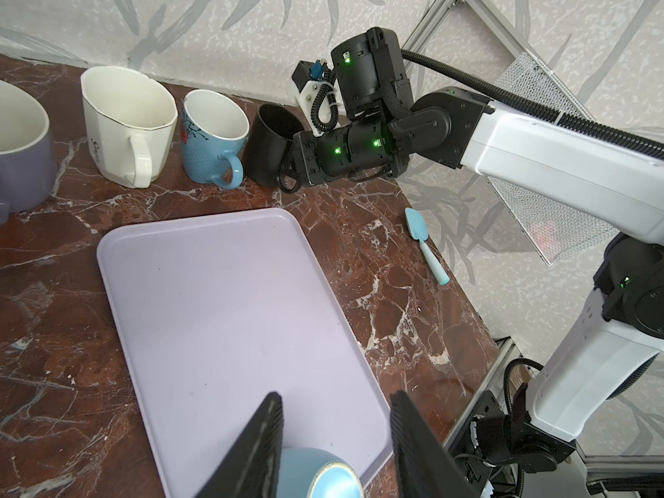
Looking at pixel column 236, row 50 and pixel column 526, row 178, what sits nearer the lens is pixel column 526, row 178.
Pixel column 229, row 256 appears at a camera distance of 39.7 cm.
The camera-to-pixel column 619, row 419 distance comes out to 58.7 cm.
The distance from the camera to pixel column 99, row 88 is 29.9 cm.
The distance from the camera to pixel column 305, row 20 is 56.8 cm.
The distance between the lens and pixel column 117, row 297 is 30.4 cm.
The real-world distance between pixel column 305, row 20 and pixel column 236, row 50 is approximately 15.2 cm.
